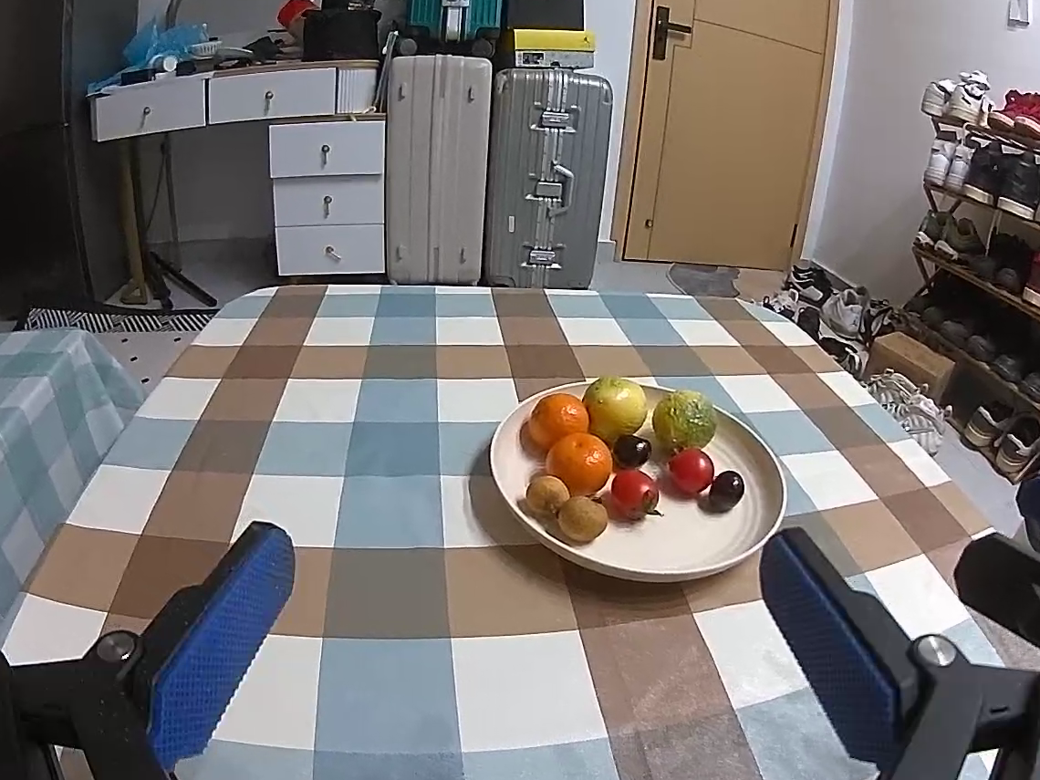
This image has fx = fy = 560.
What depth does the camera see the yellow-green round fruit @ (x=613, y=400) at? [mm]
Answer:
387
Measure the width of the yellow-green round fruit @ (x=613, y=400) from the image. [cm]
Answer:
4.2
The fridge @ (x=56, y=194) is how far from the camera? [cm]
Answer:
144.5
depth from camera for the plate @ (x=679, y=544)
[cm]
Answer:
31.4
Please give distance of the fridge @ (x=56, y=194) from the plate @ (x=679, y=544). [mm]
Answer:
2258
